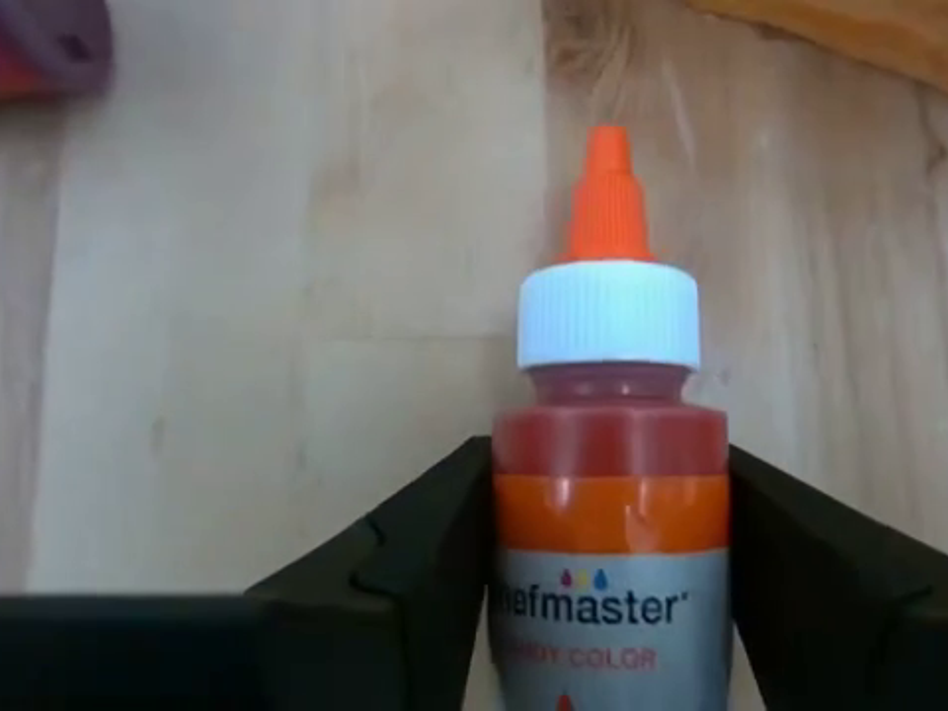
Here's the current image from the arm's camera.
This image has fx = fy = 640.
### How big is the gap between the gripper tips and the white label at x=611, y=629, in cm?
3.6

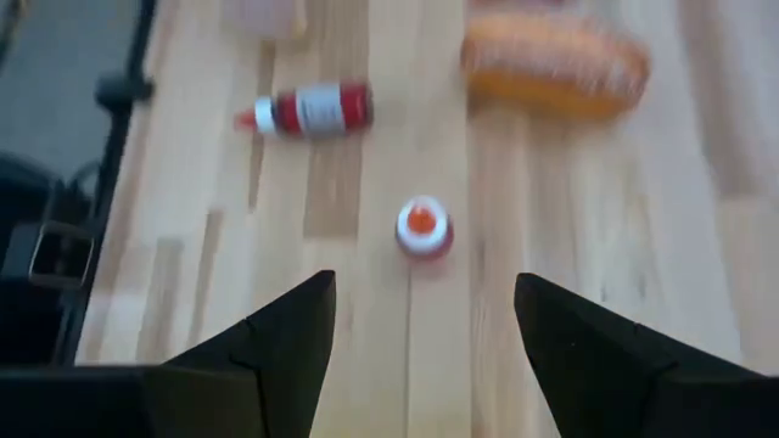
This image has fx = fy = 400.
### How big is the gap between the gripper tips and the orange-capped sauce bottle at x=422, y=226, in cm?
10.2

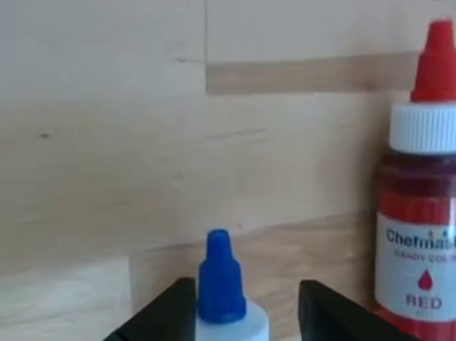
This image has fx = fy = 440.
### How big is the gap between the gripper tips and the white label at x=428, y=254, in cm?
7.5

